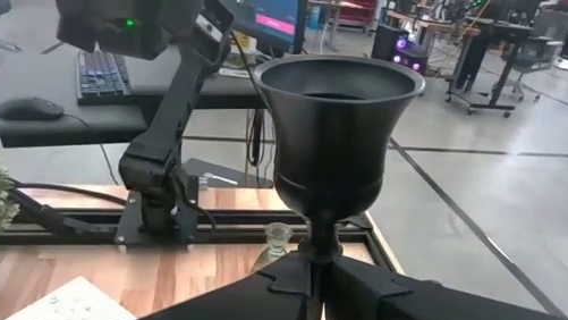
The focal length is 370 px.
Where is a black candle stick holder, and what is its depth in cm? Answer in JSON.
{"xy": [338, 114], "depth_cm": 7.3}
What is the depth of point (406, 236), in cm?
229.8
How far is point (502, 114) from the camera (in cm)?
477.0
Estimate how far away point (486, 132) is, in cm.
411.5
